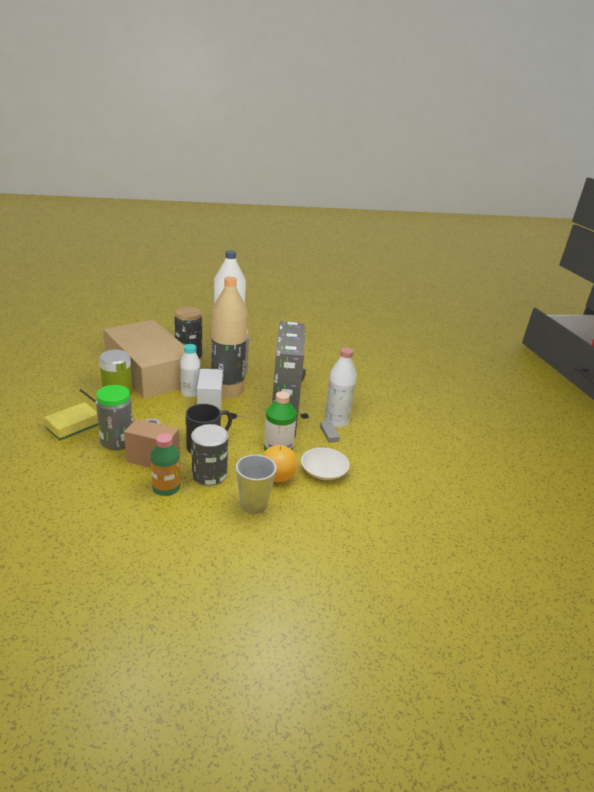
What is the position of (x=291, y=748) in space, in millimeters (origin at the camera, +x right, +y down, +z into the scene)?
(-8, 460, 715)

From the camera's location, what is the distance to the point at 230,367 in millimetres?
1396

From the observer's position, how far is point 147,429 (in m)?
1.151

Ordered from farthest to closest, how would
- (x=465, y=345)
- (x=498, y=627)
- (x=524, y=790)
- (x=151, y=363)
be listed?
1. (x=465, y=345)
2. (x=151, y=363)
3. (x=498, y=627)
4. (x=524, y=790)

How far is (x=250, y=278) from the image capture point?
2252mm

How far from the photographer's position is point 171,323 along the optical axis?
5.935ft

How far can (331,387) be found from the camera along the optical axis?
132.9 centimetres

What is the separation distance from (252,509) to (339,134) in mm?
2918

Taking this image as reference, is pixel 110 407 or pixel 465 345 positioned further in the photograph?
pixel 465 345

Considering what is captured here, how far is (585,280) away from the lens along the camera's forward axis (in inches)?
104.62

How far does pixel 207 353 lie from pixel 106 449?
52.3cm

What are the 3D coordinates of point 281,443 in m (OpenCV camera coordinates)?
(-0.034, 0.106, 1.226)

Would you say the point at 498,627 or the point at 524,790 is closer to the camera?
the point at 524,790

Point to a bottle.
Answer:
(165,466)

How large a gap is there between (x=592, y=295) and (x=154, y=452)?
5.142ft

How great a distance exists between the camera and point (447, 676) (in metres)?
0.821

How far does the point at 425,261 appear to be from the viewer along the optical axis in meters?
2.699

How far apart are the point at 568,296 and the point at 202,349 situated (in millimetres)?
1708
